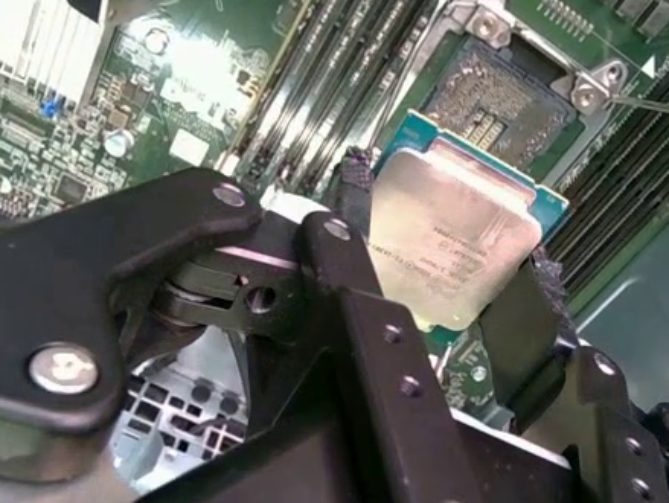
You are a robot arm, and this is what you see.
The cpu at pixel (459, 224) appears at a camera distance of 141 millimeters.
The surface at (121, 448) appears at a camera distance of 295 millimeters.
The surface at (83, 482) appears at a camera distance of 64 millimeters.
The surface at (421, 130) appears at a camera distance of 136 millimeters.
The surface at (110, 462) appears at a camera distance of 67 millimeters.
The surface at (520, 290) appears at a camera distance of 143 millimeters.
